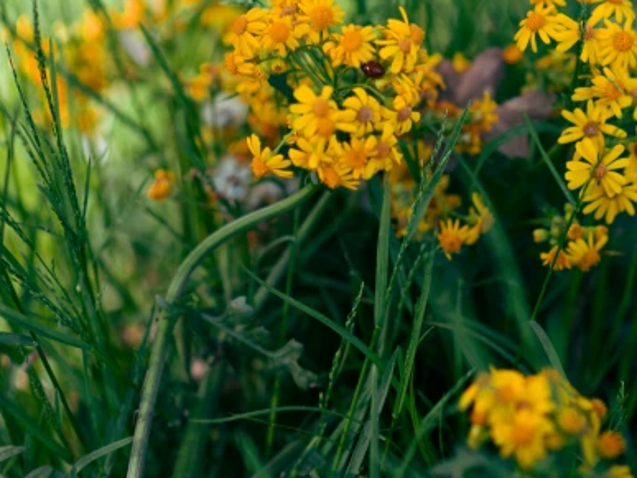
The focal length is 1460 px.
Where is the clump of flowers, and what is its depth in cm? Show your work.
Position in the image: (339, 109)
Endpoints: (224, 43), (491, 215)
Apparent span = sqrt((491 - 224)^2 + (215 - 43)^2) = 318 px
True span ≈ 9.8 cm
Depth = focal length * true span / apparent span = 1460 * 9.8 / 318 = 45.0 cm
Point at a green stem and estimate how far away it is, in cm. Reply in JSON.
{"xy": [158, 374], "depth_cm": 45.7}
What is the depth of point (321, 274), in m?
0.55
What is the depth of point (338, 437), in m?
0.46
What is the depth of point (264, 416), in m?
0.52
